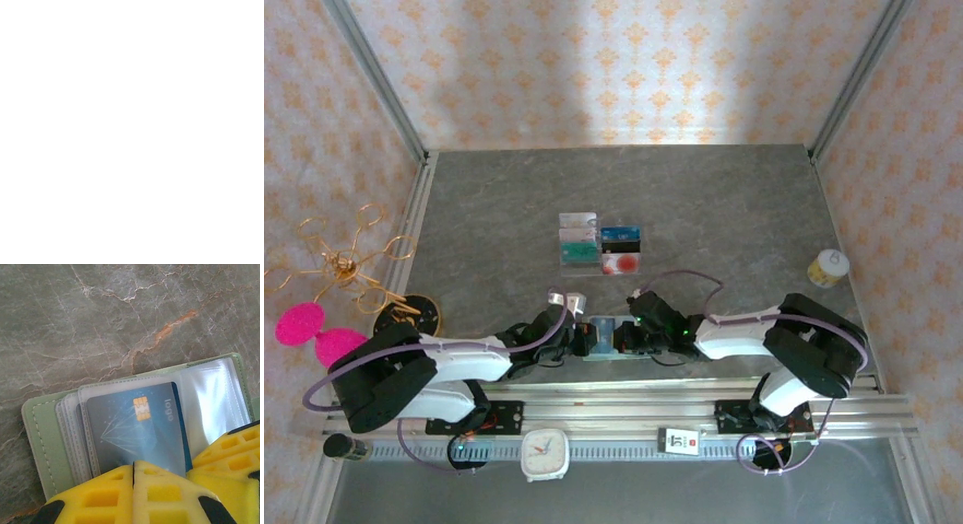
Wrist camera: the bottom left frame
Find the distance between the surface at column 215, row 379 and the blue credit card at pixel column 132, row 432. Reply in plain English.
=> From the surface at column 215, row 379 to the blue credit card at pixel column 132, row 432 it is 79 mm.
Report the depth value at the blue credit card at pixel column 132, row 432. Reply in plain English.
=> Measured from the camera, the blue credit card at pixel column 132, row 432 is 98 mm away.
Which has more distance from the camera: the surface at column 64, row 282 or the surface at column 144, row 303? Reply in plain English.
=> Seen from the camera, of the surface at column 144, row 303 and the surface at column 64, row 282 the further one is the surface at column 144, row 303.
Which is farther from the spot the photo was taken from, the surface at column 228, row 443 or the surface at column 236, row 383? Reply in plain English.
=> Comparing how far the surface at column 228, row 443 and the surface at column 236, row 383 are from the camera, the farther is the surface at column 236, row 383.
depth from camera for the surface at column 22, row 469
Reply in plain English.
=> From the viewpoint of this photo, the surface at column 22, row 469 is 85 mm away.
